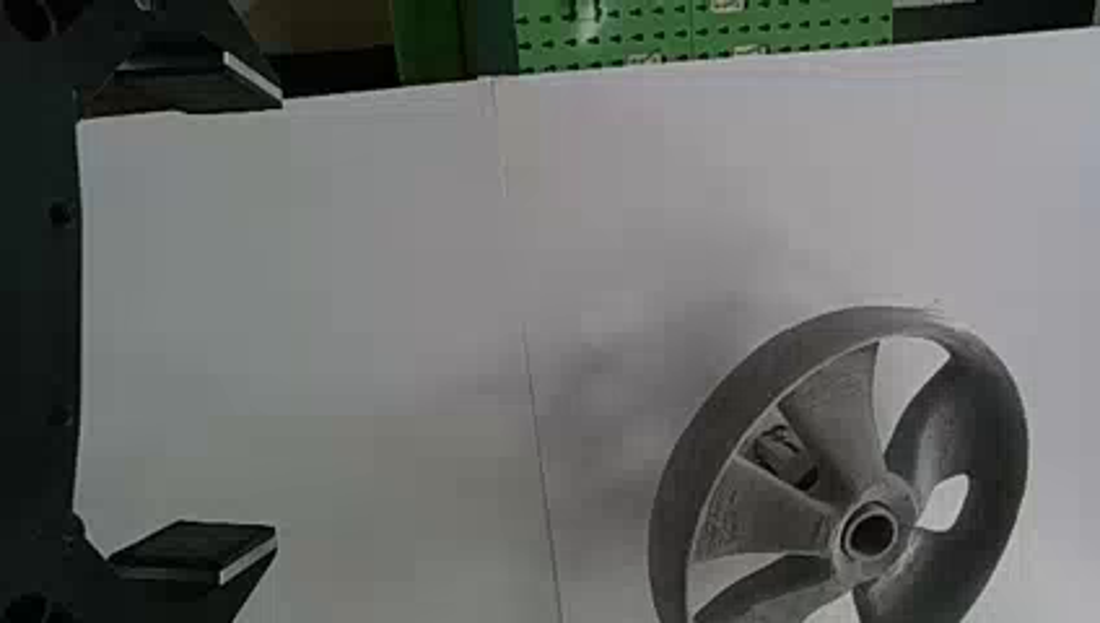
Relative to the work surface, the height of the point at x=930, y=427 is 7 centimetres.
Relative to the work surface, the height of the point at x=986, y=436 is 8 centimetres.
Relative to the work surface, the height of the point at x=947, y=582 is 8 centimetres.
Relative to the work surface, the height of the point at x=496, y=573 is 0 centimetres.
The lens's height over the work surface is 40 centimetres.
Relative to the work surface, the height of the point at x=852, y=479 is 11 centimetres.
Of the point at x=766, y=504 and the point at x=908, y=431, the point at x=908, y=431 is lower.
